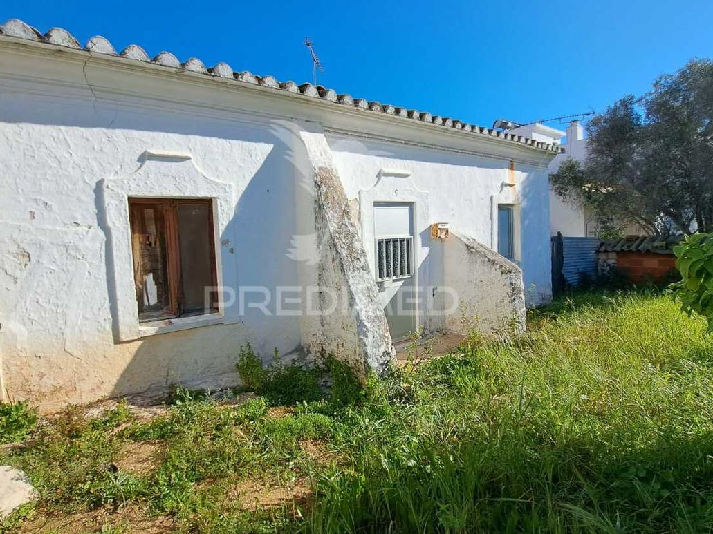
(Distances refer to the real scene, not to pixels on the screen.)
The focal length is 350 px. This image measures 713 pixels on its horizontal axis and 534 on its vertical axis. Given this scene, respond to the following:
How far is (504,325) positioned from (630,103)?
309 inches

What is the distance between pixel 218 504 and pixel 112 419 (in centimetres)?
174

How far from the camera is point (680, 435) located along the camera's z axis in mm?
2655

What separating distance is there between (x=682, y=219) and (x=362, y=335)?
969 cm

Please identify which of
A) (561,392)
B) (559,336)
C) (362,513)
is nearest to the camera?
(362,513)

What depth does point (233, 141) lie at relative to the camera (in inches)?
169

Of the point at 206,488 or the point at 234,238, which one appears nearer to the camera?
the point at 206,488

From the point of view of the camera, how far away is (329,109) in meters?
4.91

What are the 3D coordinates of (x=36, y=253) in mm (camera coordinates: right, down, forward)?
(-3189, -143, 3216)

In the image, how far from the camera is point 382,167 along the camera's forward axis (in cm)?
566

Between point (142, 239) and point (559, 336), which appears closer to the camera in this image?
point (142, 239)

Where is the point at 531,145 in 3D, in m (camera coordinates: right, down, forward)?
(3.84, -2.72, 7.94)

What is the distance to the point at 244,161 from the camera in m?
4.40

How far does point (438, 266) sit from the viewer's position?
6622mm

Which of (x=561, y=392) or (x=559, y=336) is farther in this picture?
(x=559, y=336)

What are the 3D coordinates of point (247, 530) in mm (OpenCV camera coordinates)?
(-671, 1590, 2101)

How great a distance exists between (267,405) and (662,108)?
1076 centimetres

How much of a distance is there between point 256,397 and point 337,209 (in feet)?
8.15

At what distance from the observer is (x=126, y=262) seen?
12.0 feet

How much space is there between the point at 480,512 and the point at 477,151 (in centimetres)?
648

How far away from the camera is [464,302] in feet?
21.1

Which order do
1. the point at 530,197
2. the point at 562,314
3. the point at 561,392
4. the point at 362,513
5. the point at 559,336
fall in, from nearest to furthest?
the point at 362,513 < the point at 561,392 < the point at 559,336 < the point at 562,314 < the point at 530,197

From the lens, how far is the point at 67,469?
2530 millimetres
